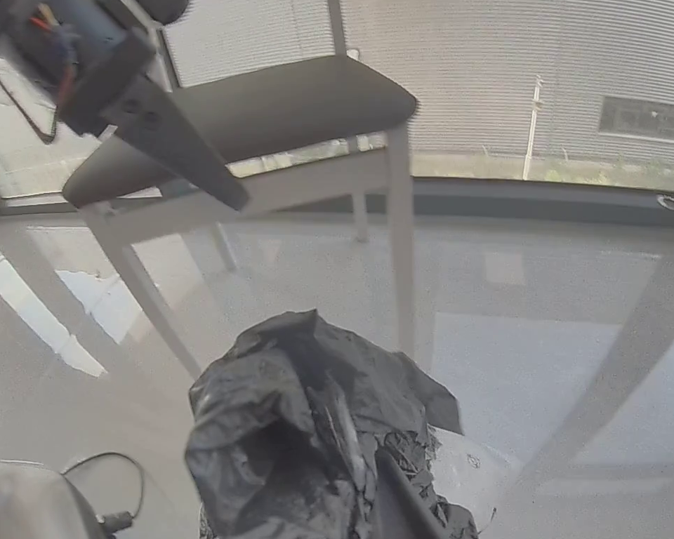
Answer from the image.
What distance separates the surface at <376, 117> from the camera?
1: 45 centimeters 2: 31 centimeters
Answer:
2
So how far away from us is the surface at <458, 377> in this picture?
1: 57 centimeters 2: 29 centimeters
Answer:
1
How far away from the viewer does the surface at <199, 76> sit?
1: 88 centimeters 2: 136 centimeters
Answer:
1
